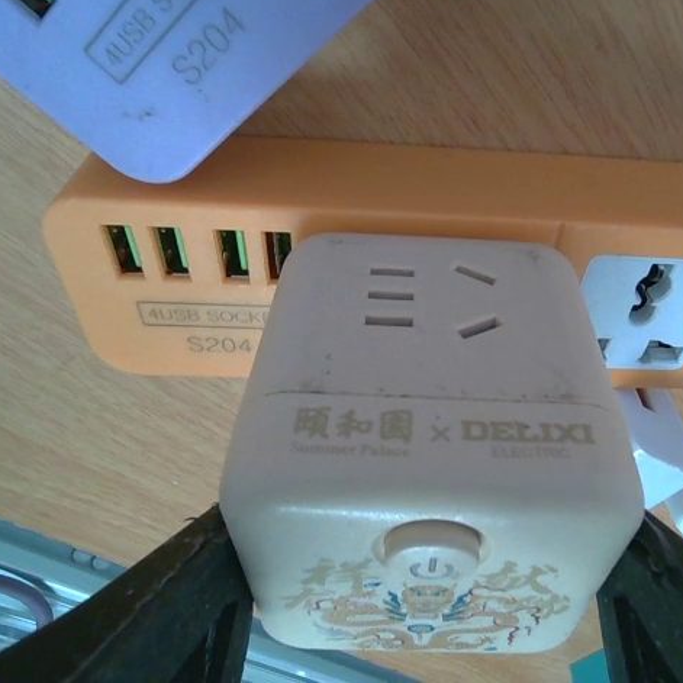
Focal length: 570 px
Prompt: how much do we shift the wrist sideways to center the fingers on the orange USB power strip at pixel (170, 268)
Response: left by 54 millimeters

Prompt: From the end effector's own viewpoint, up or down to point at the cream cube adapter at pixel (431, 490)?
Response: up

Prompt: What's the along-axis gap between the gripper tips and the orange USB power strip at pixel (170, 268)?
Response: roughly 41 millimeters

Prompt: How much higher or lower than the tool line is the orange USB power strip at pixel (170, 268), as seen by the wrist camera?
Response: up by 32 millimeters

